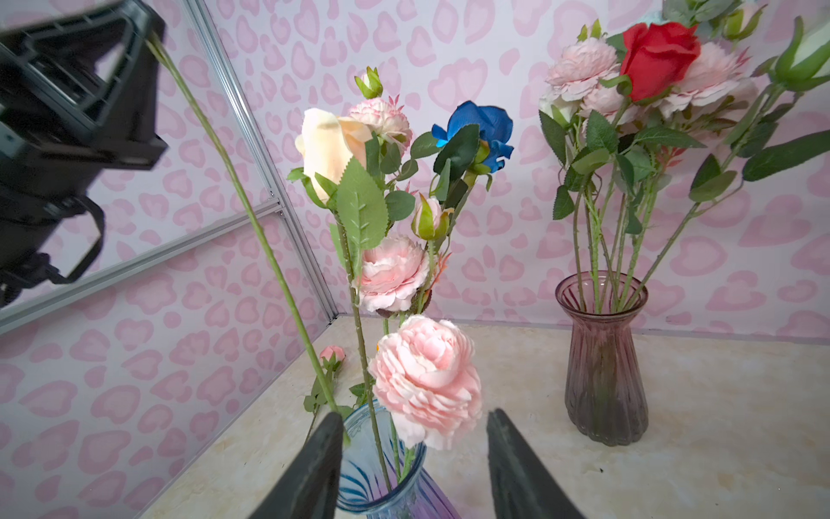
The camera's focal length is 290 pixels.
From the camera, how far is the vase located at (606, 406) (meters)? 0.386 m
After going 0.1 m forward, am I still short of the pink rose located at (428, 388)? (yes/no) no
Compared with the jaws, is the vase located at (606, 406) on the left or the right? right
Which side would I find the pink rose located at (428, 388) on relative to my fingers, left or right? right
